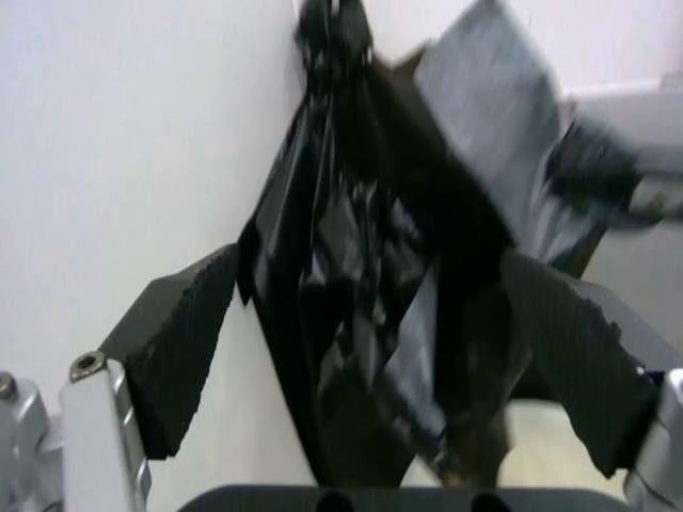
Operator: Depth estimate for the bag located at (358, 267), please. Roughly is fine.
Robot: It's 0.34 m away.
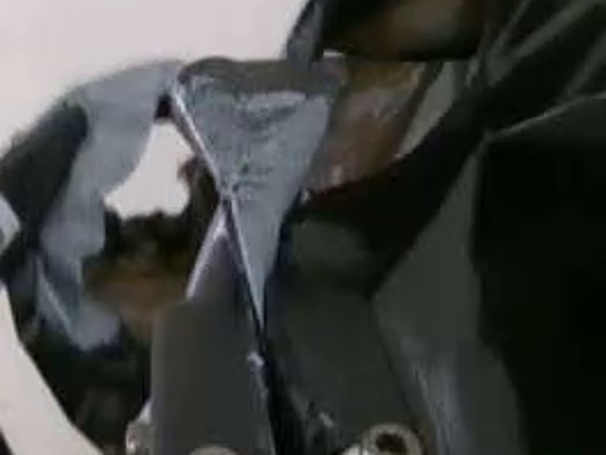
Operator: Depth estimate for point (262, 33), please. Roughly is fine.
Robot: It's 0.55 m away.
